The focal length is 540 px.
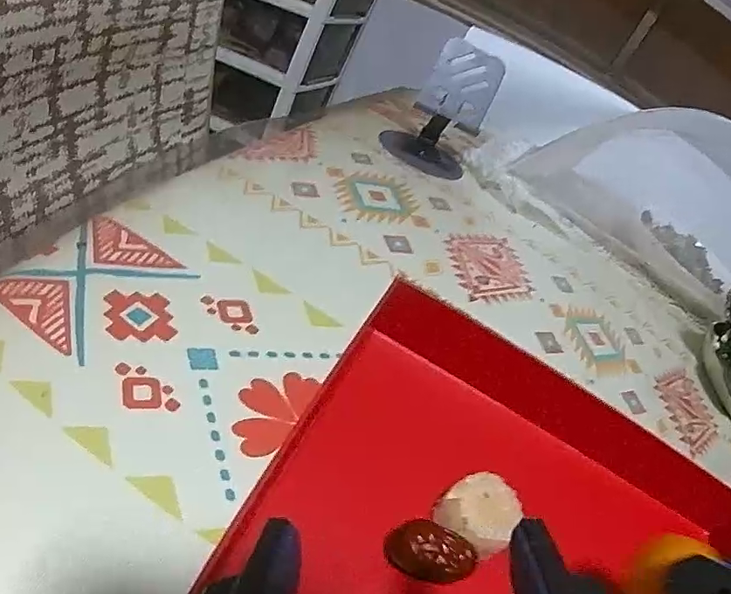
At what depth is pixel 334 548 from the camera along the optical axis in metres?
0.166

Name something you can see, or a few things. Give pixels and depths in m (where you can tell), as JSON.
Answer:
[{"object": "red tray", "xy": [499, 359], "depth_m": 0.241}, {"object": "clear mesh food cover", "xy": [717, 219]}, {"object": "phone stand", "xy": [446, 101], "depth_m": 0.426}, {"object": "patterned chair", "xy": [53, 88], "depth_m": 0.384}]

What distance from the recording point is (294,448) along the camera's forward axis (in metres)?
0.190

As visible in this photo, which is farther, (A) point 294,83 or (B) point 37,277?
(A) point 294,83

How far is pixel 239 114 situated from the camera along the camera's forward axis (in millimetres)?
1411

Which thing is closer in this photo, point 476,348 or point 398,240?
point 476,348

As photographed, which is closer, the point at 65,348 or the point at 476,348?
the point at 65,348

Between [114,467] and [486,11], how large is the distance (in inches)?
61.94

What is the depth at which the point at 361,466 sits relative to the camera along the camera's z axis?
0.643 ft

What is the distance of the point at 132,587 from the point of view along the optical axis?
13.3 cm

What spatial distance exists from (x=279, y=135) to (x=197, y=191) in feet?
0.387

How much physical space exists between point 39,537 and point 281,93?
1.345 m

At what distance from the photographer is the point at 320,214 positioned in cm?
33.0

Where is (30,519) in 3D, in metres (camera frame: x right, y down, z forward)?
(-0.108, 0.064, 0.135)

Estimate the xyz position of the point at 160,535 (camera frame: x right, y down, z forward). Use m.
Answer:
(-0.067, 0.073, 0.149)

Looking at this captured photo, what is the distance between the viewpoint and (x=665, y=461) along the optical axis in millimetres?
232

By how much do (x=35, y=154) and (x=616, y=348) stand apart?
0.497 meters

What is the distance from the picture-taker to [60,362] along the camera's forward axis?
0.183m
